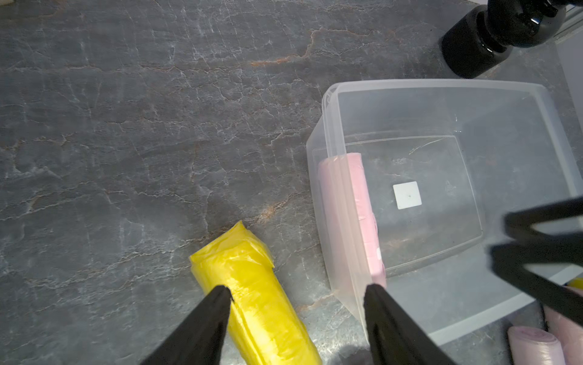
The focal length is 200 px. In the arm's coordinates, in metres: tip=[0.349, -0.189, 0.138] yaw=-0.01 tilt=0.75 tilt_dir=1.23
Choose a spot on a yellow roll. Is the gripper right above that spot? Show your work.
Yellow roll: at (252, 284)
Going straight down, the gripper lands at: (264, 266)
Gap right in the image ≈ -0.010 m
Gap up in the image ≈ -0.011 m
Image right, in the arm's axes = (cos(yaw), sin(yaw)) = (cos(-0.01), sin(-0.01)) = (1.000, -0.010)
Image up, in the arm's axes = (-sin(yaw), cos(yaw)) = (0.010, 1.000)
Move = gap right · image right + gap up · image up = -0.010 · (1.000, -0.010) + (-0.011) · (0.010, 1.000) = (-0.010, -0.011) m
Target = tip + move = (0.349, -0.189) + (-0.010, -0.011) = (0.339, -0.200) m
Length of the move = √((-0.010)² + (-0.011)²) = 0.015 m
Lined up (within 0.02 m)? 0.015 < 0.02, so yes
